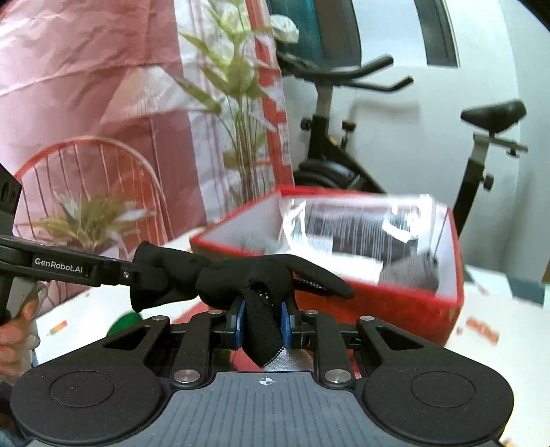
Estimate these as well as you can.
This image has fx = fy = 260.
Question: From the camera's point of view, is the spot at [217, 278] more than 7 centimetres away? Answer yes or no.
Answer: yes

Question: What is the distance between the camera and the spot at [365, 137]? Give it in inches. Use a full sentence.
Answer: The estimated depth of the spot at [365, 137] from the camera is 39.9 inches.

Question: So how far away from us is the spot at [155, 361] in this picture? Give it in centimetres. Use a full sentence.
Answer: The z-distance from the camera to the spot at [155, 361] is 7.2 centimetres.

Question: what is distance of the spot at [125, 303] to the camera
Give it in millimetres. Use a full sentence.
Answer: Measured from the camera, the spot at [125, 303] is 404 millimetres away.

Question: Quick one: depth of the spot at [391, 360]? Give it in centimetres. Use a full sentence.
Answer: The distance from the camera to the spot at [391, 360] is 6.3 centimetres.

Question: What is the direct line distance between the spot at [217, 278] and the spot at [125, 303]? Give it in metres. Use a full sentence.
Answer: The direct distance between the spot at [217, 278] and the spot at [125, 303] works out to 0.341 metres.

